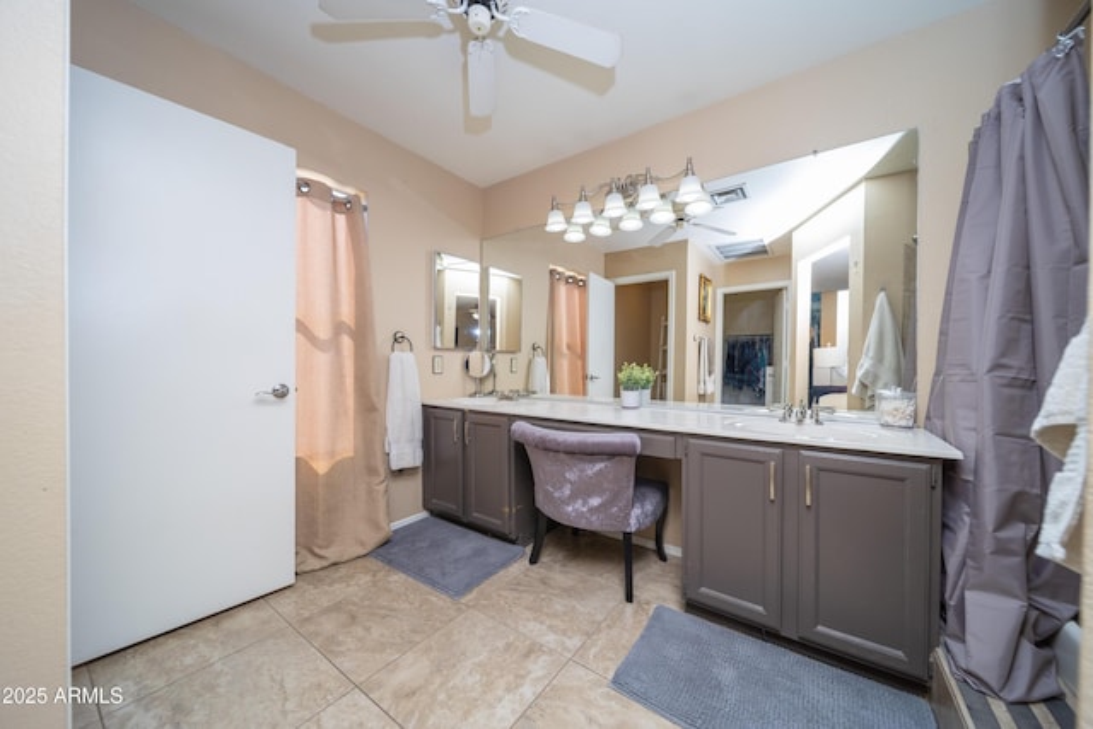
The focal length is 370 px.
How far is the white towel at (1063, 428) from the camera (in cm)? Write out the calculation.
Opposite edges: (1074, 335), (1069, 567)
True size ≈ 33.2 cm
Size in pixels = √((1074 − 1069)² + (567 − 335)²) = 232 px
Depth = focal length × true size ÷ size in pixels = 370 × 33.2 ÷ 232 = 52.9 cm
